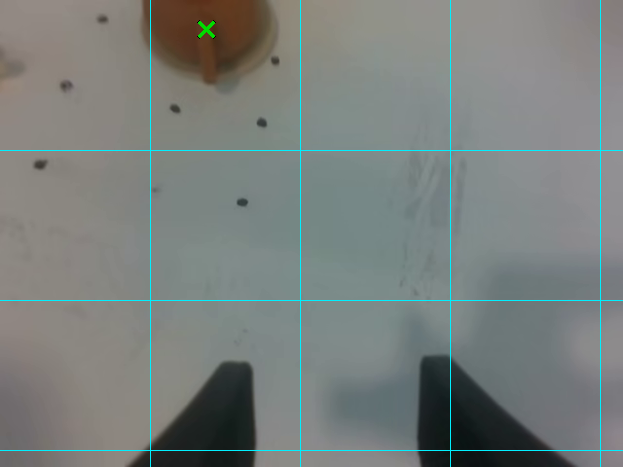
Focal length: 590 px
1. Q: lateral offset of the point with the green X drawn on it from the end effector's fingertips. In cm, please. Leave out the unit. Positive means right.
-6.9
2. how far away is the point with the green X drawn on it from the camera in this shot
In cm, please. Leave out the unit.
43.3
